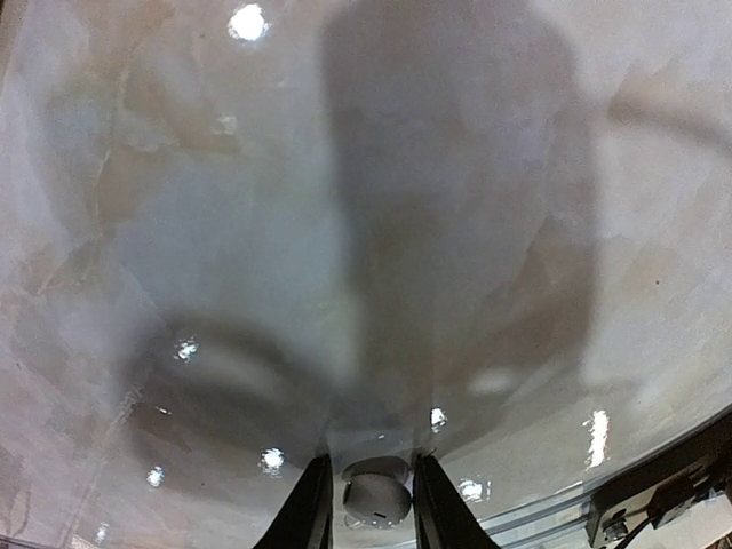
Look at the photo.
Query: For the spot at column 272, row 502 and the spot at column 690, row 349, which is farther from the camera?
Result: The spot at column 272, row 502
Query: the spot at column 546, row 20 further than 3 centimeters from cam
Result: Yes
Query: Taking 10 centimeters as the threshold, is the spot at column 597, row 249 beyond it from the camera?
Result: No
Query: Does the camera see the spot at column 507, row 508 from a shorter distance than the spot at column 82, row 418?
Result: No
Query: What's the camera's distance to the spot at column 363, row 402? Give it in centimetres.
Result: Roughly 8.1 centimeters
